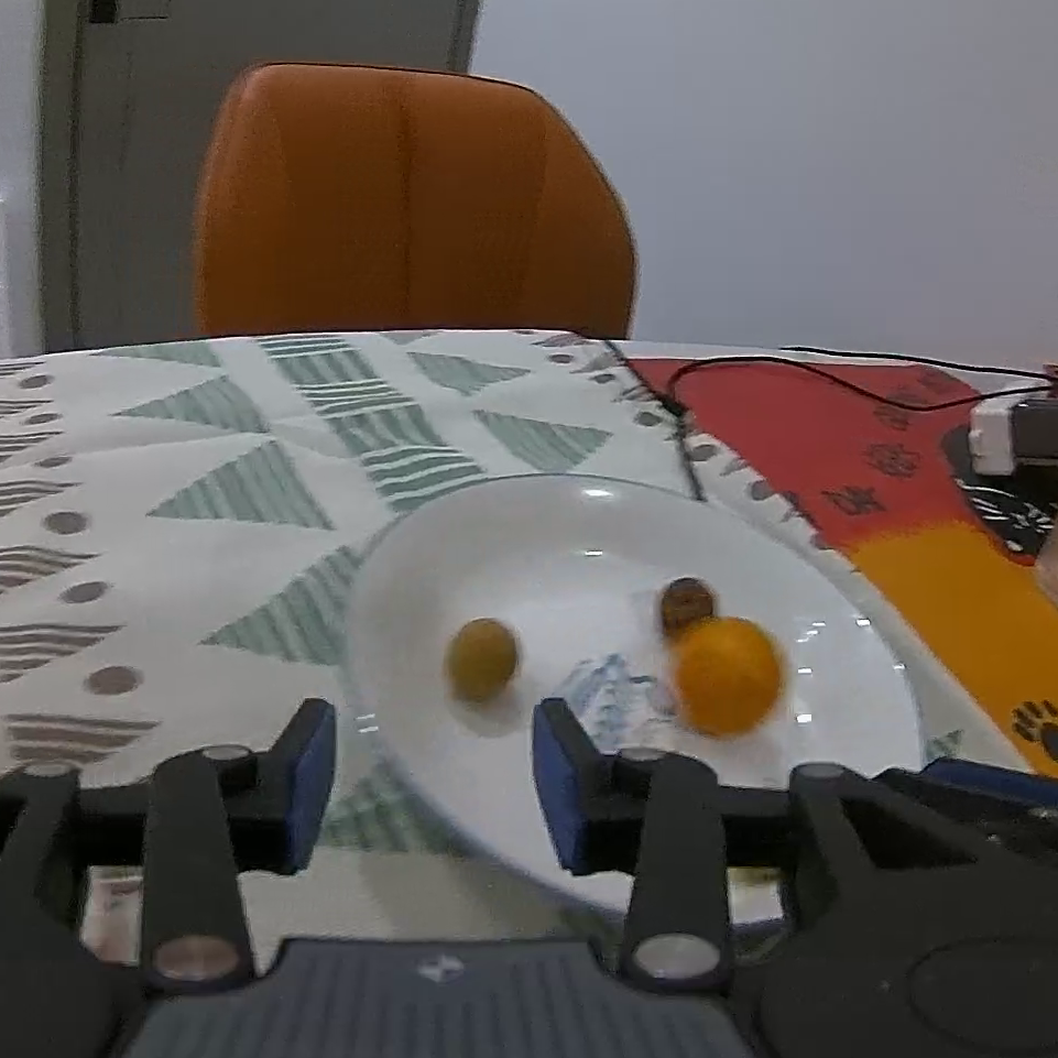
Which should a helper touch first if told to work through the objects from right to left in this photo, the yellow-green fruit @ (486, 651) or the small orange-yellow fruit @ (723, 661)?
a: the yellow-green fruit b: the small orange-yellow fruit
b: the small orange-yellow fruit
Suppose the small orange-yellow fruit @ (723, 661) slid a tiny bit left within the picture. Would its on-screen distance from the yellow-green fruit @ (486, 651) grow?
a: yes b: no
b: no
